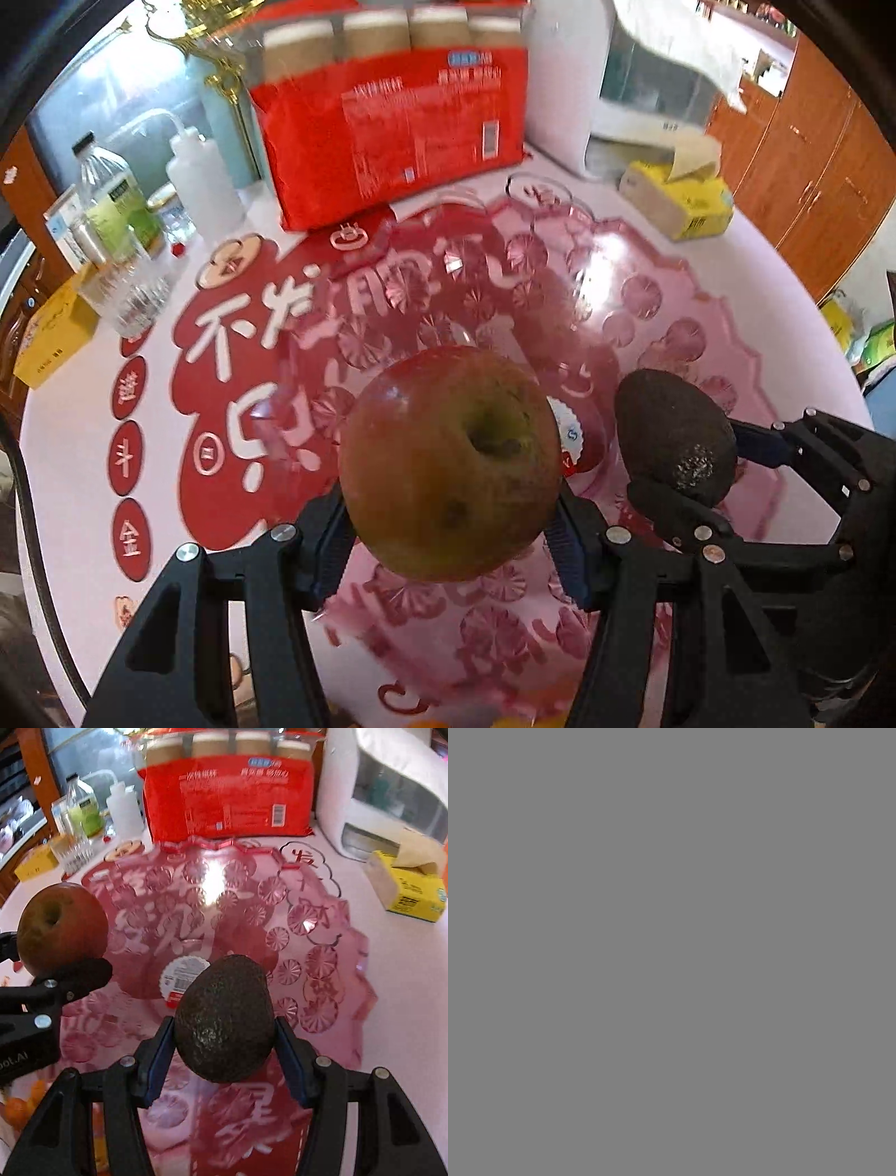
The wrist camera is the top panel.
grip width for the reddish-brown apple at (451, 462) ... 5.8 cm.
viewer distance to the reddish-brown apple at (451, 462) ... 7.1 cm.
